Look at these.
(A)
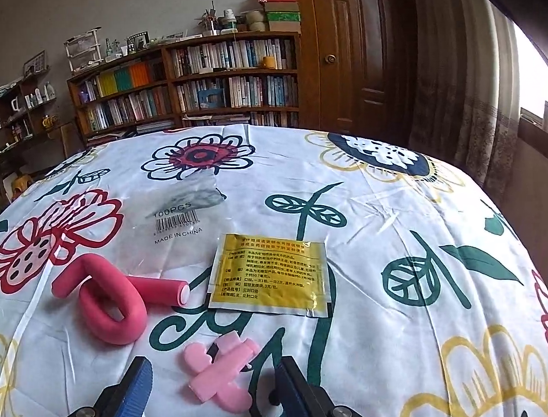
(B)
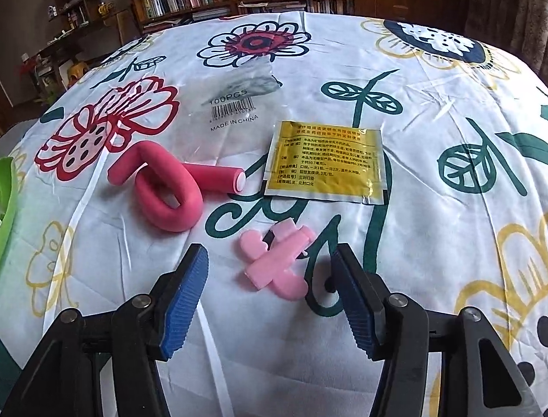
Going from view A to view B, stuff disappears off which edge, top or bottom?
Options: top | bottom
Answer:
top
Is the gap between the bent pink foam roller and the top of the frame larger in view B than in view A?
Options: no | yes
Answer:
no
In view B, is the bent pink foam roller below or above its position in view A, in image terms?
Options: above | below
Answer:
above
